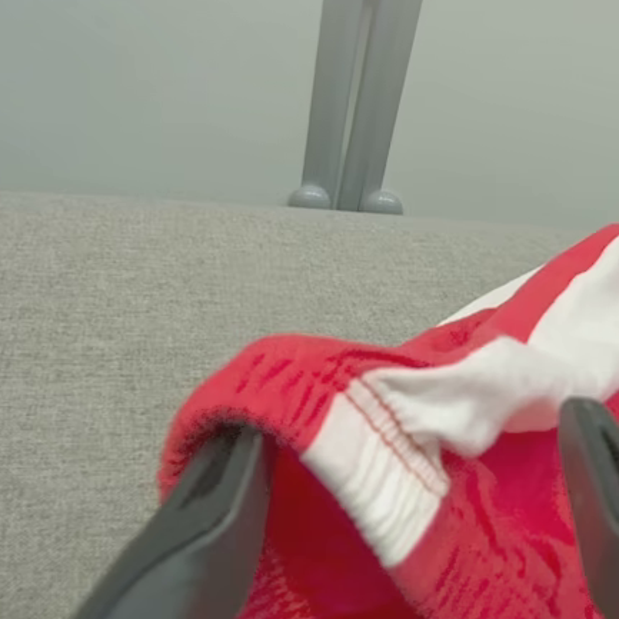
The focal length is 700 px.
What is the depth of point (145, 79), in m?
0.55
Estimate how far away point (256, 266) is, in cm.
28.7
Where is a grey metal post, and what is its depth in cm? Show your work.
Pixel: (363, 33)
Endpoints: (318, 41), (411, 54)
Size in pixels = √((411 - 318)² + (54 - 41)²) = 94 px
True size ≈ 7.8 cm
Distance = focal length × true size / size in pixels = 700 × 7.8 / 94 = 58.1 cm
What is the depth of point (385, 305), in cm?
27.9
